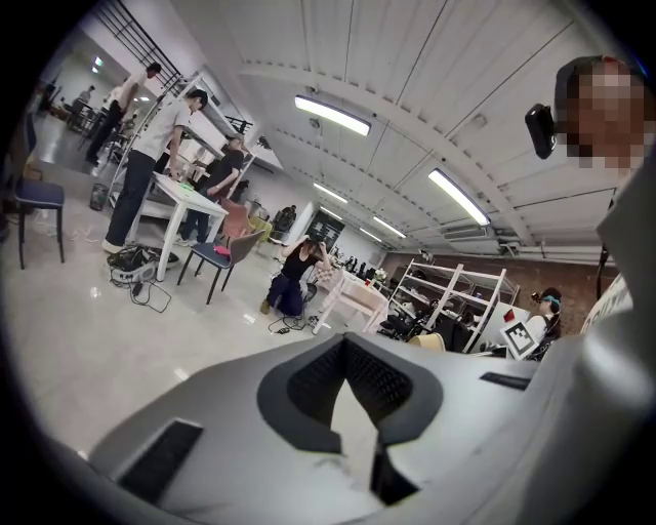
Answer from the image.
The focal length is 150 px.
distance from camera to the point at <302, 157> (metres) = 3.759
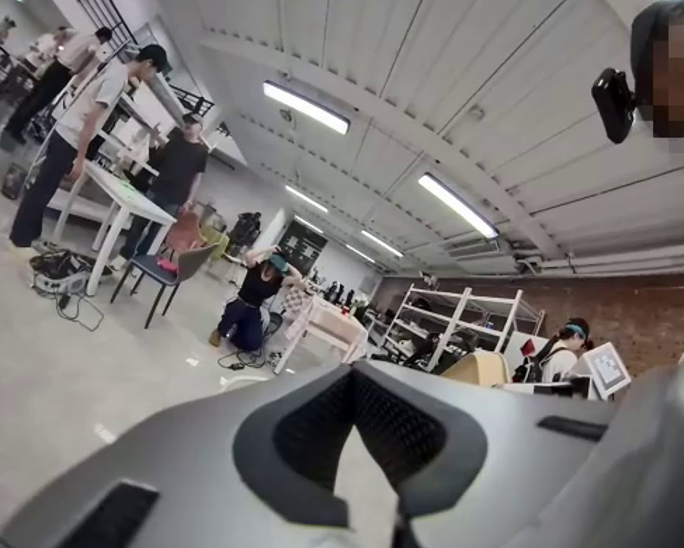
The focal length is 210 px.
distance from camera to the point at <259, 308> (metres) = 2.007
